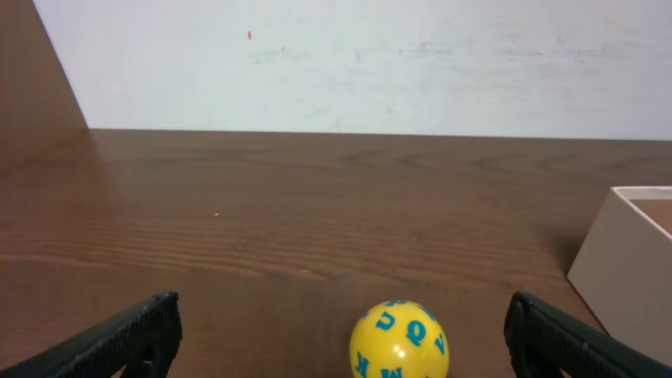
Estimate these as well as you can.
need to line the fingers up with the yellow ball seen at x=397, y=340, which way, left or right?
right
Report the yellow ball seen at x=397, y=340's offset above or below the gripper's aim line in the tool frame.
9.8 cm down
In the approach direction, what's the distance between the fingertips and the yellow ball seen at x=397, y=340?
7.2 cm
